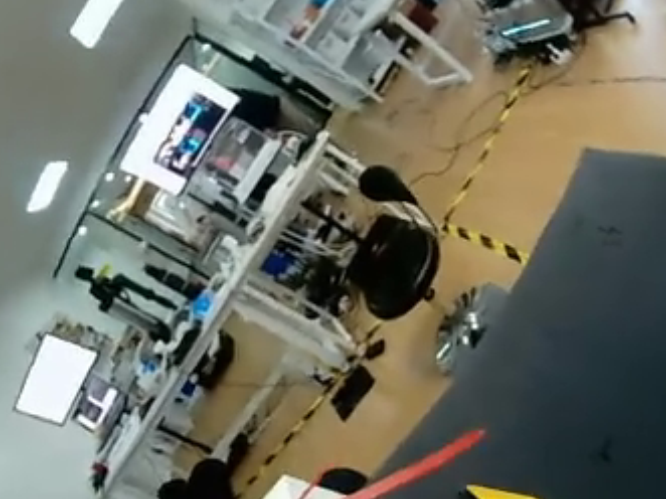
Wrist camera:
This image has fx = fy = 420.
estimated depth of the spot at pixel (500, 461): 0.31 metres
farther one between the spot at pixel (322, 63) and the spot at pixel (341, 373): The spot at pixel (322, 63)
distance from the spot at pixel (343, 417) to the spot at pixel (322, 63): 3.44 metres
the spot at pixel (125, 477) depth (from camera): 2.35 metres
nearest to cam (the spot at pixel (186, 413)|the spot at pixel (343, 417)): The spot at pixel (343, 417)
distance camera to the spot at pixel (413, 176): 2.68 metres
